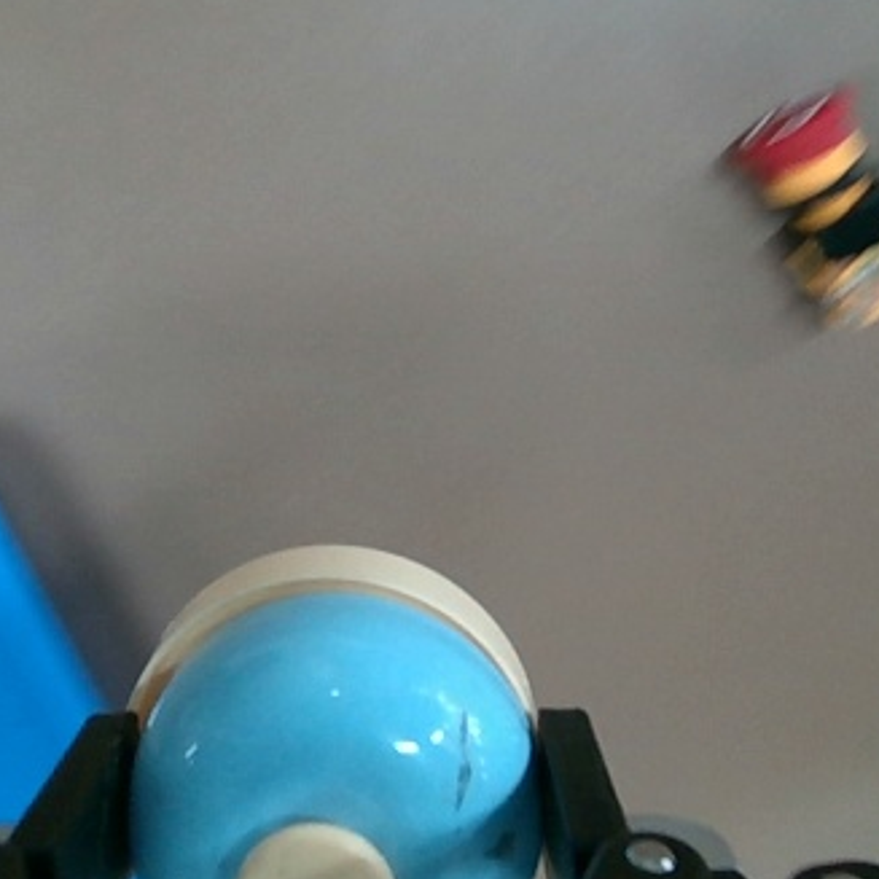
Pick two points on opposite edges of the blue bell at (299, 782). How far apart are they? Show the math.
Real size ≈ 5.3 cm
Opposite edges: (133, 782), (536, 782)
Size in pixels = 536 - 133 = 403 px
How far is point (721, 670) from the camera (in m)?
0.426
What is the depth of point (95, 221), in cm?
38.2
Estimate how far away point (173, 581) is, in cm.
41.4
